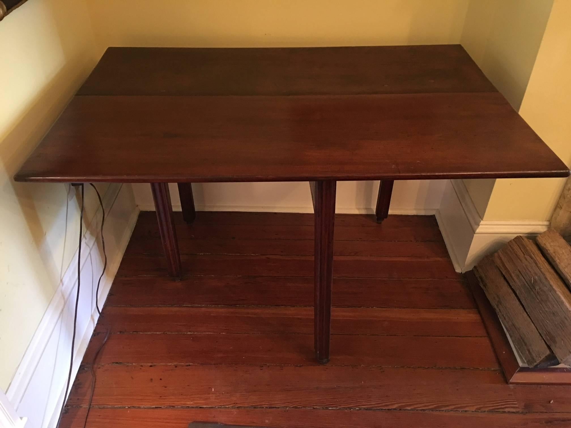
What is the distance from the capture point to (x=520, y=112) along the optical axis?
1.46 meters

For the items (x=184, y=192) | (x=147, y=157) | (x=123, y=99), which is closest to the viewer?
(x=147, y=157)

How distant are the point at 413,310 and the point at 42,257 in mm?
1302

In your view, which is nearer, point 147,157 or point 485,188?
point 147,157

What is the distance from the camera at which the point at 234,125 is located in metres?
1.24

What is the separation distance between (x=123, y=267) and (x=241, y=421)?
87 centimetres

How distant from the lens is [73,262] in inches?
62.1

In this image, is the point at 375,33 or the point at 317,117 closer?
the point at 317,117

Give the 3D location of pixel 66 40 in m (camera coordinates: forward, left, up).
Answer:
(1.54, 0.74, 0.59)

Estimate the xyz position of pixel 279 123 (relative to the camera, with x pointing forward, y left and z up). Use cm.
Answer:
(124, 2, 25)

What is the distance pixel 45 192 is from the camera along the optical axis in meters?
1.37

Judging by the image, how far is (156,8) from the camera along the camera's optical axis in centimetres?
171

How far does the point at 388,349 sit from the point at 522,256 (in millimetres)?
579

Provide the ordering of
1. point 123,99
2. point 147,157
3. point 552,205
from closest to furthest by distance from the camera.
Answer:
point 147,157 → point 123,99 → point 552,205

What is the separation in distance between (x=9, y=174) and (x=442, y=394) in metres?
1.44

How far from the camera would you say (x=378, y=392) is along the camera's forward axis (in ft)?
4.84

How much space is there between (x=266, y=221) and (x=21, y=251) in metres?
1.13

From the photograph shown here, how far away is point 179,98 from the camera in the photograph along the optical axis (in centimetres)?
137

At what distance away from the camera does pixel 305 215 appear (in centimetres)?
221

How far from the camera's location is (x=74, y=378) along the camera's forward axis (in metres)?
1.52

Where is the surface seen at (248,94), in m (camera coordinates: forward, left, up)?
(1.39, 0.11, 0.37)

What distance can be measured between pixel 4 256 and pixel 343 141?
3.04 ft

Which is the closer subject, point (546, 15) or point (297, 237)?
point (546, 15)
